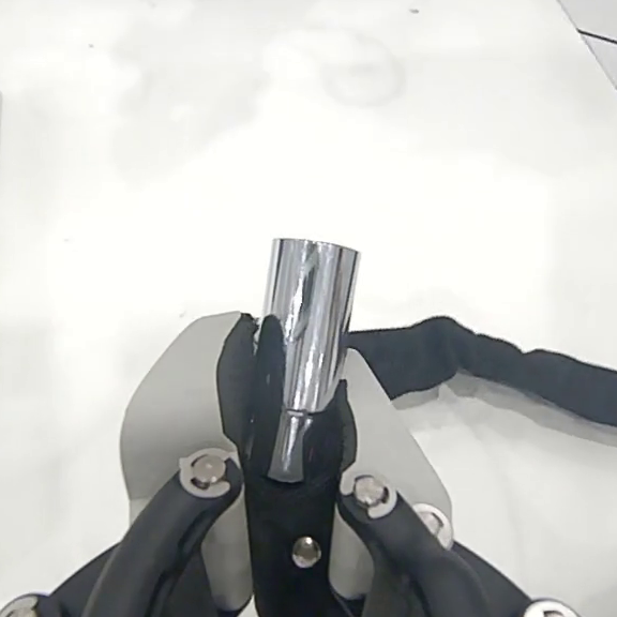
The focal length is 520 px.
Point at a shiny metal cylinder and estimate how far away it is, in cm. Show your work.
Location: (309, 296)
Edges: (282, 481), (317, 241)
Span in the image = √((317 − 282)² + (481 − 241)²) = 243 px
Physical span ≈ 5.2 cm
Depth = focal length × physical span / span in the image = 520 × 5.2 / 243 = 11.1 cm
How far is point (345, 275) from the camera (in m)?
0.11
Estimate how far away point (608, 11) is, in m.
1.46
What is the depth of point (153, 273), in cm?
24.6
